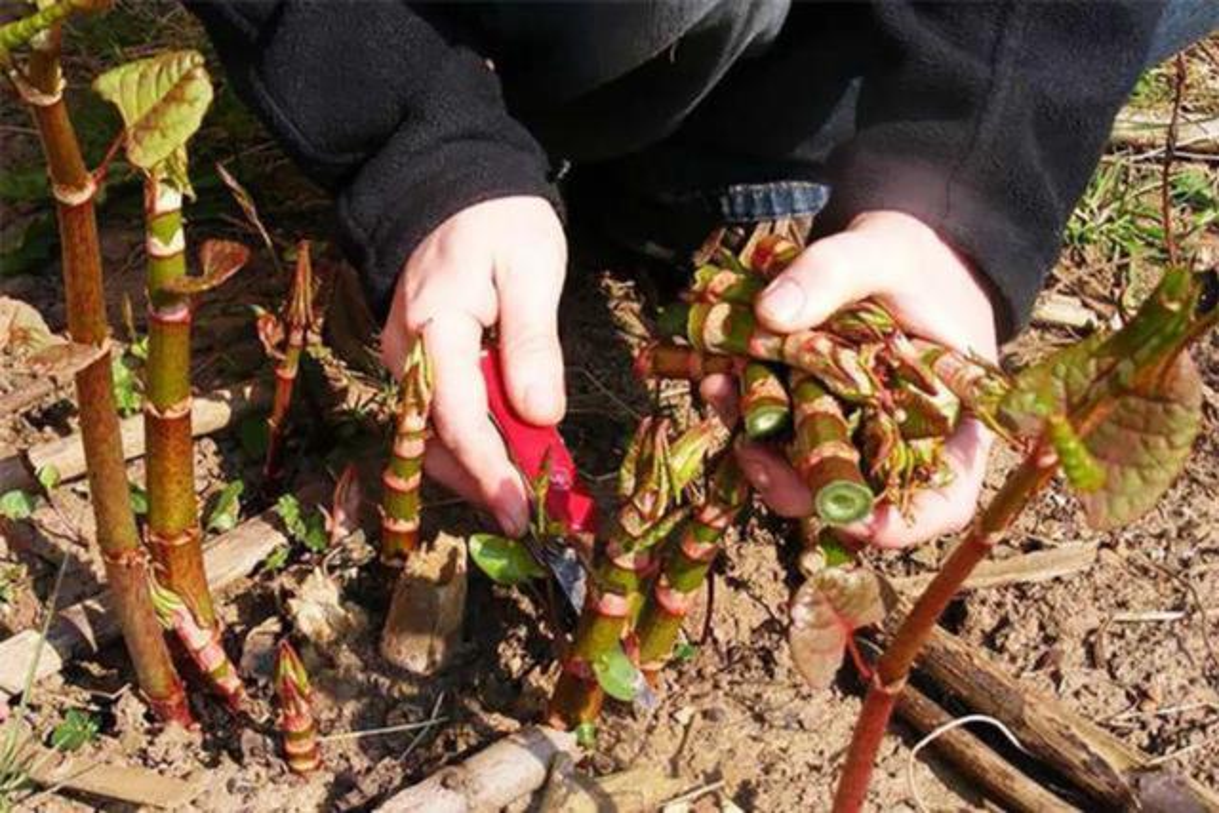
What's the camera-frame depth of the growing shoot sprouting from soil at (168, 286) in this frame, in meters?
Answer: 1.144 meters, roughly.
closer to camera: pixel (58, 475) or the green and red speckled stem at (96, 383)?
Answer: The green and red speckled stem at (96, 383) is closer.
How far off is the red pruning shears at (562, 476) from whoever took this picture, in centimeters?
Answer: 132.5 centimeters from the camera.
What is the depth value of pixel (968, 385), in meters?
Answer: Estimated at 1.199 meters.
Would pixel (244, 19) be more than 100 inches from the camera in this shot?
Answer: no
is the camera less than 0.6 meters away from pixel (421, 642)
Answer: no
